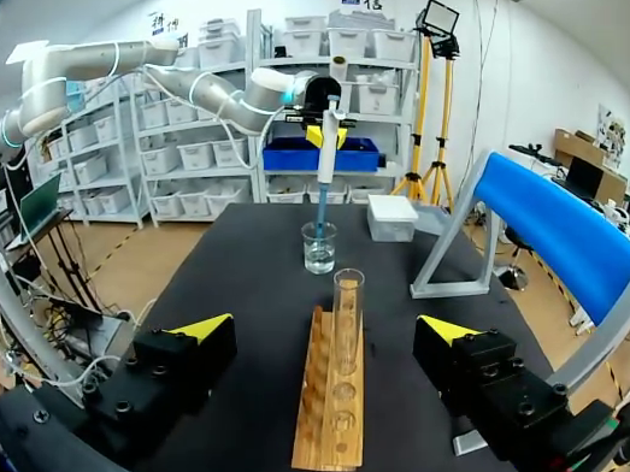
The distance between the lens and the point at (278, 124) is 2213 mm.
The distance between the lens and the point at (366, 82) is 1480 mm.
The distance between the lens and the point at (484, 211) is 2362 mm.
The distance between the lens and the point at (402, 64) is 1388 mm.
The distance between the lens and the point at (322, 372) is 290 mm.
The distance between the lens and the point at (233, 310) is 406 mm.
